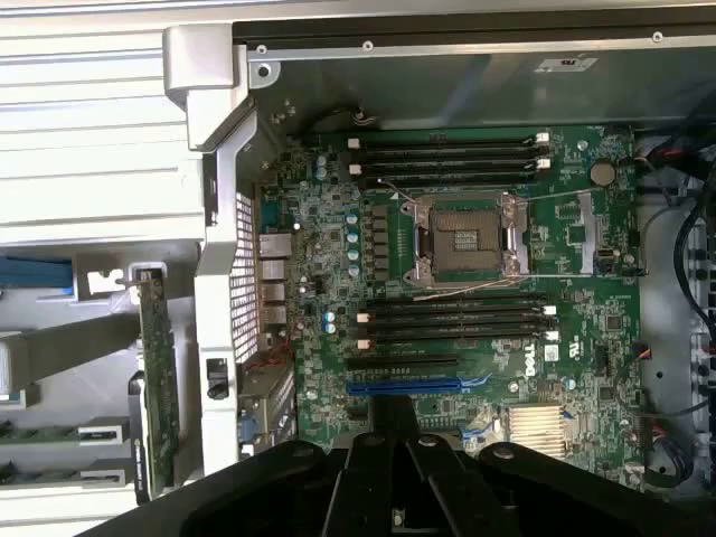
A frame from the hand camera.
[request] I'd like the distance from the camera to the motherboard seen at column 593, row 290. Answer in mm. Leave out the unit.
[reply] 355
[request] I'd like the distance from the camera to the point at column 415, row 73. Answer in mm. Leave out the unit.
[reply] 243
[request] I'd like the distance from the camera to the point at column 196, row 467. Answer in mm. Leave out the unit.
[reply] 375
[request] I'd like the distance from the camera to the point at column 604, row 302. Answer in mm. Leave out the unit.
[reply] 355
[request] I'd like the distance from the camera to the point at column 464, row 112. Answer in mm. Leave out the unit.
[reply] 325
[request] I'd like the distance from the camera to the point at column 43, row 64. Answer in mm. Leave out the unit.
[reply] 378
